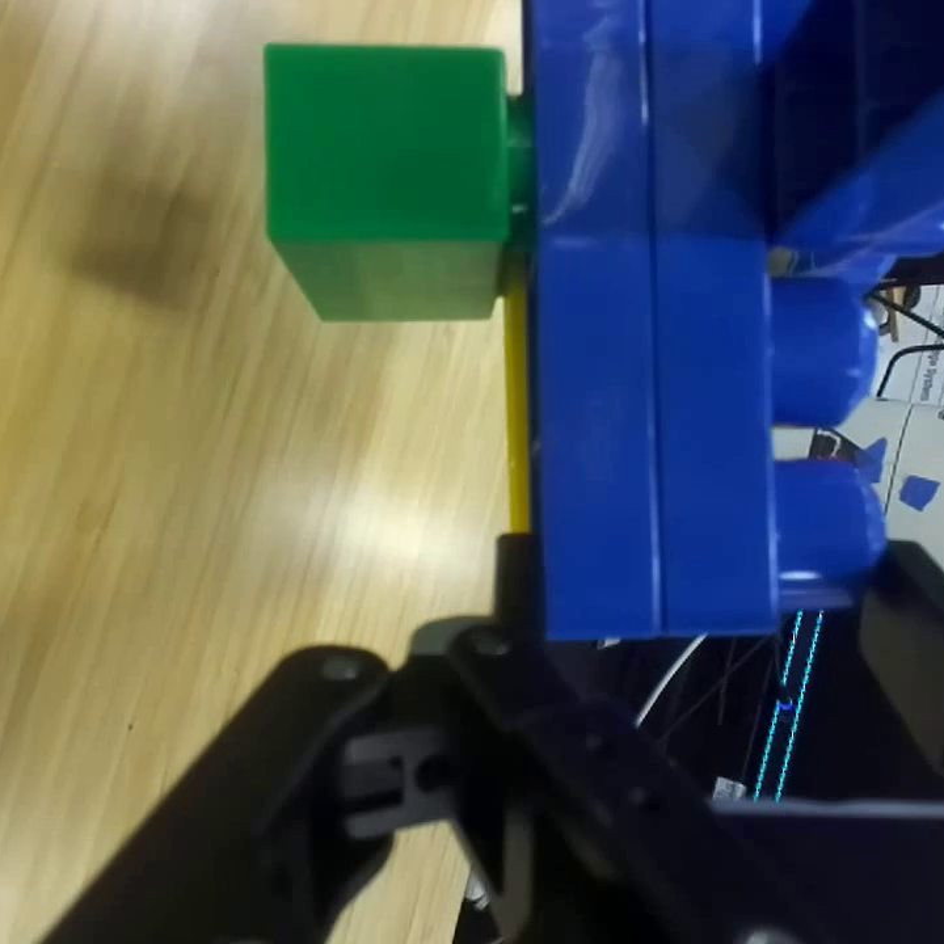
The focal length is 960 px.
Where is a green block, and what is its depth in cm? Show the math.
Location: (383, 113)
Edges: (268, 182), (510, 182)
Size in the image = 510 - 268 = 242 px
Physical size ≈ 3.3 cm
Distance = focal length × physical size / size in the image = 960 × 3.3 / 242 = 13.1 cm
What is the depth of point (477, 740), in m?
0.113
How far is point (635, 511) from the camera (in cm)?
14.0
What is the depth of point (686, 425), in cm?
14.1
